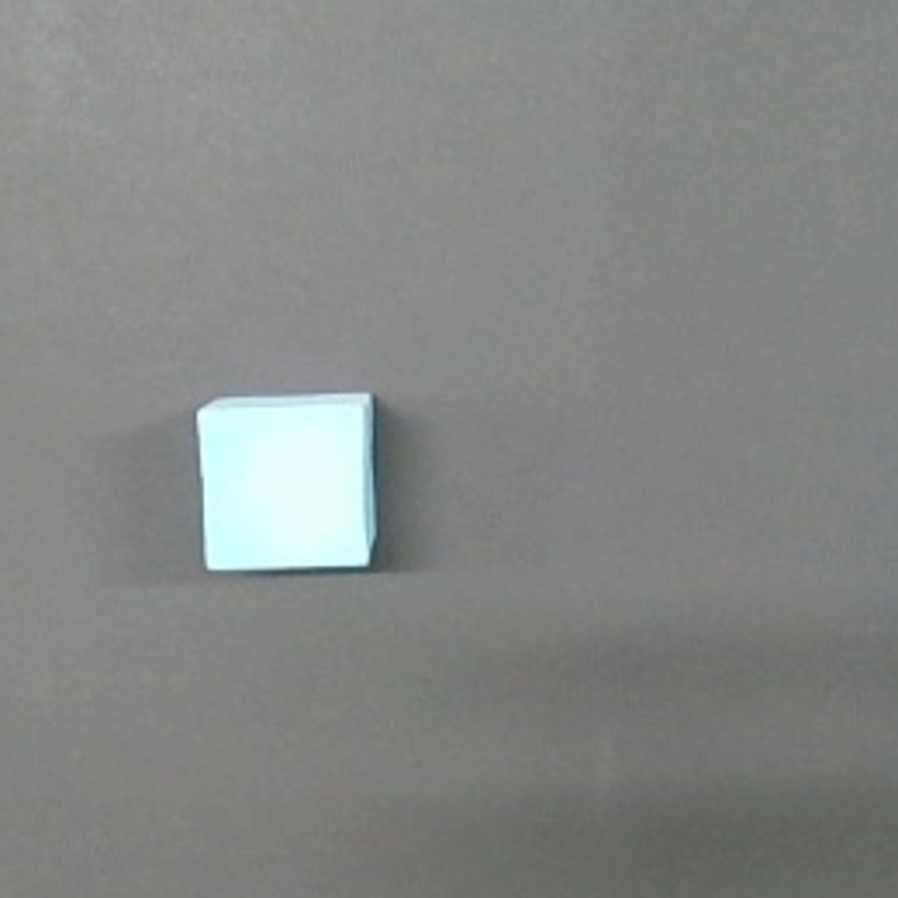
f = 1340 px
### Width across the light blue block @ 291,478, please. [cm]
It's about 6.4cm across.

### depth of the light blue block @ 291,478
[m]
The depth is 0.493m.

